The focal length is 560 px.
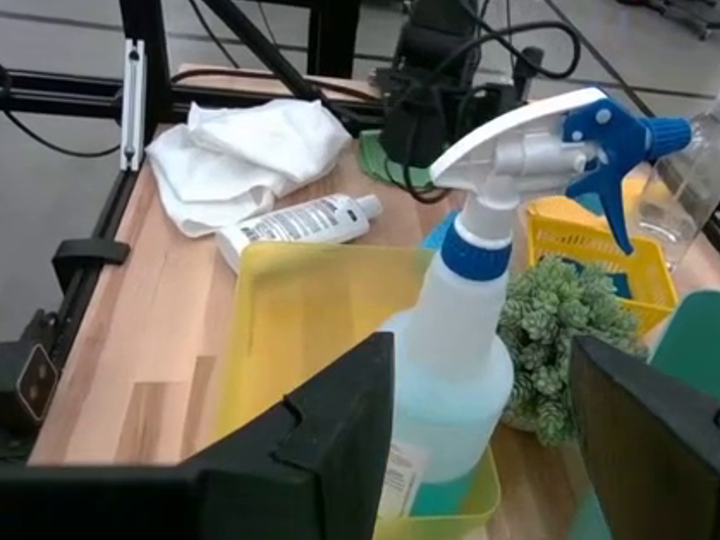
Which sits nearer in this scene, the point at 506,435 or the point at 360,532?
the point at 360,532

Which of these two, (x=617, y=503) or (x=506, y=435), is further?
(x=506, y=435)

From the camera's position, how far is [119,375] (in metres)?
0.480

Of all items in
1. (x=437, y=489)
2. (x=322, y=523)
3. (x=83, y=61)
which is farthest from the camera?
(x=83, y=61)

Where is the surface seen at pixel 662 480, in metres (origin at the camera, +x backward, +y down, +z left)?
(-0.067, 0.027, -0.038)

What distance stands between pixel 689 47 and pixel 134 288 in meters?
4.837

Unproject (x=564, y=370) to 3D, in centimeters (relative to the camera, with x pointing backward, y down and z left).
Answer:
(-37.4, 7.0, -14.2)

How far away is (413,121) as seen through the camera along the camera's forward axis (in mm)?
519

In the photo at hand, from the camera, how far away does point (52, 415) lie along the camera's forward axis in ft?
1.480

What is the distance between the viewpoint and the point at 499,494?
0.359 meters

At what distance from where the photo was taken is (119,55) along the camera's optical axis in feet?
9.002

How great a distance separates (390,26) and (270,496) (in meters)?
3.469

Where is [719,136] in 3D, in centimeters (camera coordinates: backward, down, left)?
(-53.4, -13.8, -37.2)

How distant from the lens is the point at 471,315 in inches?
10.54

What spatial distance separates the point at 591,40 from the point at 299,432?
453.6 centimetres

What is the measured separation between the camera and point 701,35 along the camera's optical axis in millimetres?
4353

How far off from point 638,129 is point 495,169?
6.2 centimetres

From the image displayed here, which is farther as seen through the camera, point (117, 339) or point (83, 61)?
point (83, 61)

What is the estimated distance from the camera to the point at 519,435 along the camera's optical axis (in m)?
0.464

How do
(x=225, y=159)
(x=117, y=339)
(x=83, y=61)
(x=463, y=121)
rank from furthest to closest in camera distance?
(x=83, y=61)
(x=225, y=159)
(x=463, y=121)
(x=117, y=339)

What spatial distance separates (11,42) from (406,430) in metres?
3.098

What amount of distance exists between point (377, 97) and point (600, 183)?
0.682m

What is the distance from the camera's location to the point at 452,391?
0.293m
